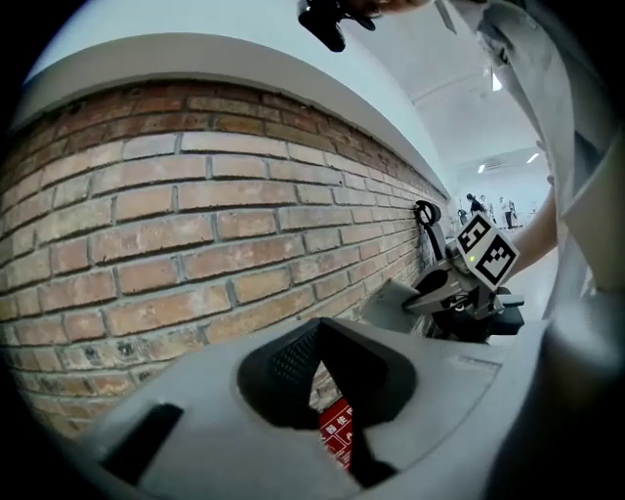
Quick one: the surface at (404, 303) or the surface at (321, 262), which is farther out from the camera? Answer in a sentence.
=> Of the surface at (321, 262) and the surface at (404, 303), the more distant from the viewpoint is the surface at (321, 262).
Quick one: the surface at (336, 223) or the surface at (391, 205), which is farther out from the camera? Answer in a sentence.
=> Of the surface at (391, 205) and the surface at (336, 223), the more distant from the viewpoint is the surface at (391, 205).
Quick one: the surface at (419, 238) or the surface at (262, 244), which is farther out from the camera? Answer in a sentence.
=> Of the surface at (262, 244) and the surface at (419, 238), the more distant from the viewpoint is the surface at (419, 238).
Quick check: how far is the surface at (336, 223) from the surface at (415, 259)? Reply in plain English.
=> Straight-line distance, the surface at (336, 223) to the surface at (415, 259): 64.7 cm.
